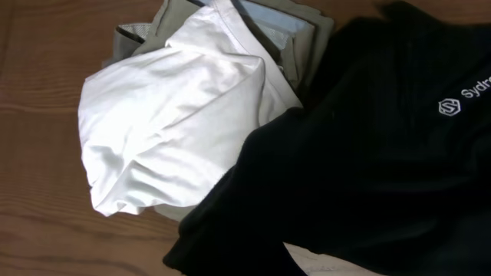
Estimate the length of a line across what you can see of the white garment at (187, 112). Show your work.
Actual span ≈ 23.5 cm
Endpoints: (88, 174), (273, 60)
Span in the image = sqrt((273 - 88)^2 + (174 - 60)^2) = 217 px
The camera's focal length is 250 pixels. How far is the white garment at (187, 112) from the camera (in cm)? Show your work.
Distance = focal length * actual span / span in the image = 250 * 23.5 / 217 = 27.1 cm
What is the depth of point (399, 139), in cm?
27.6
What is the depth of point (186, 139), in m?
0.255
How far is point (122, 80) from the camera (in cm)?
27.7
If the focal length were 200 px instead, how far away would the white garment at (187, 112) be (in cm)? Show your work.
Distance = focal length * actual span / span in the image = 200 * 23.5 / 217 = 21.7 cm
